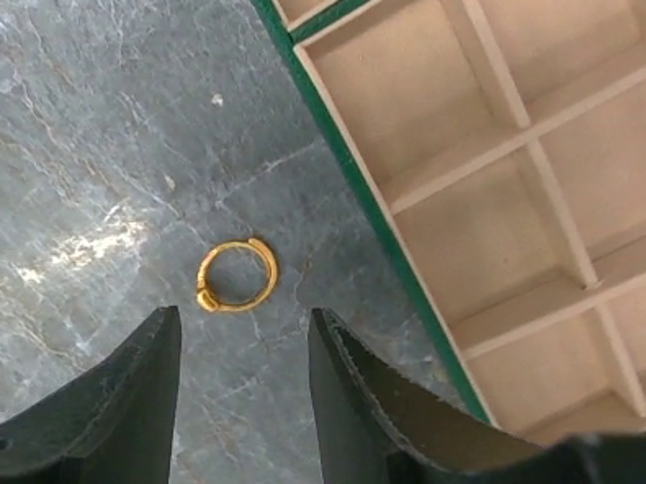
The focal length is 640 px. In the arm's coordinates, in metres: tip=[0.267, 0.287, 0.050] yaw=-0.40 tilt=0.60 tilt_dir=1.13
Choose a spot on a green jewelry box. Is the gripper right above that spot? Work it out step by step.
Green jewelry box: at (481, 10)
Where the gripper would land: (240, 274)
Error right in the picture ≈ 0.056 m
Error up in the picture ≈ 0.071 m
Picture right, in the arm's axes = (cos(yaw), sin(yaw)) = (cos(-0.40), sin(-0.40)) = (0.921, -0.389)
Picture up, in the arm's axes = (-sin(yaw), cos(yaw)) = (0.389, 0.921)
Move = error right × picture right + error up × picture up = 0.056 × (0.921, -0.389) + 0.071 × (0.389, 0.921) = (0.079, 0.044) m
Goal = tip + move = (0.267, 0.287) + (0.079, 0.044) = (0.346, 0.331) m
Length of the move = √(0.079² + 0.044²) = 0.090 m
Lined up (within 0.02 m)? 0.090 ≥ 0.02, so no
